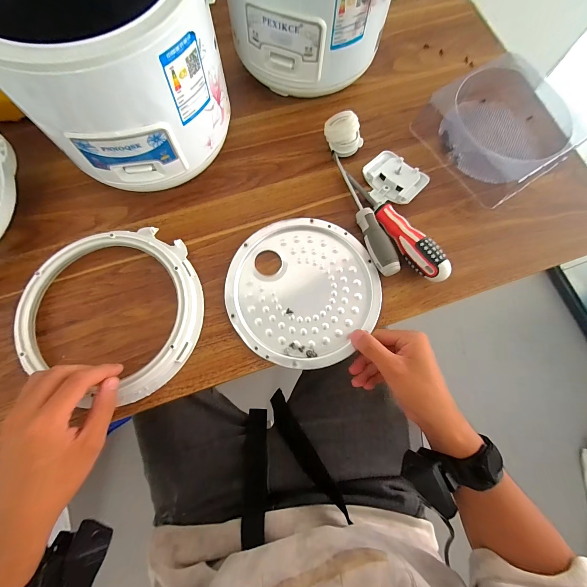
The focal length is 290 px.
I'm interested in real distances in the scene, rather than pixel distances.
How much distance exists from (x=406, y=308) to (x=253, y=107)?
1.172 ft

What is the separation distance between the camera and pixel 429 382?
0.937 feet

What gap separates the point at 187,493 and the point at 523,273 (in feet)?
1.83

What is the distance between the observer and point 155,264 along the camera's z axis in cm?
34.6

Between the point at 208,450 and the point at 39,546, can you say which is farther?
the point at 208,450

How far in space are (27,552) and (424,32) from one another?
2.629 ft

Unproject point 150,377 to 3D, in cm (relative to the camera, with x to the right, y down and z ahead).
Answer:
(-15.3, 8.9, 30.5)

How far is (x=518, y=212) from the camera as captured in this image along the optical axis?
0.39m

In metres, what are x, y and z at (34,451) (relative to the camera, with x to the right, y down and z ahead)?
(-0.198, 0.121, 0.219)

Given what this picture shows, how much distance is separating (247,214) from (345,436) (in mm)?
363

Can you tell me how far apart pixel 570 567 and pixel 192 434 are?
18.22 inches

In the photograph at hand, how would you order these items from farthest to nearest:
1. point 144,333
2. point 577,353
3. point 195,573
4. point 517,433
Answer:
point 517,433 → point 577,353 → point 195,573 → point 144,333

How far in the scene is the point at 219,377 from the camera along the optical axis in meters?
0.32

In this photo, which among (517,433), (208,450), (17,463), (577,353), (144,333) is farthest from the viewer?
(517,433)

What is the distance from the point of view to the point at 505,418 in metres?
1.26

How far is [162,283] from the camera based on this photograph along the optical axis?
0.34m

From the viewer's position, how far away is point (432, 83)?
17.25 inches

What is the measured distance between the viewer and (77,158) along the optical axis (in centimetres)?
30.3

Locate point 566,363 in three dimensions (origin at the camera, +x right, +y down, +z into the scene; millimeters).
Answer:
(1047, 268, 1100)

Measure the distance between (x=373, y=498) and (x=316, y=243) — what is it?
0.38 m

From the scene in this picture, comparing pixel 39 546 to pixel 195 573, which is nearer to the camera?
pixel 39 546

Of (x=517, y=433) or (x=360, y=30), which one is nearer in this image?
(x=360, y=30)

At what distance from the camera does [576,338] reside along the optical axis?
3.561ft
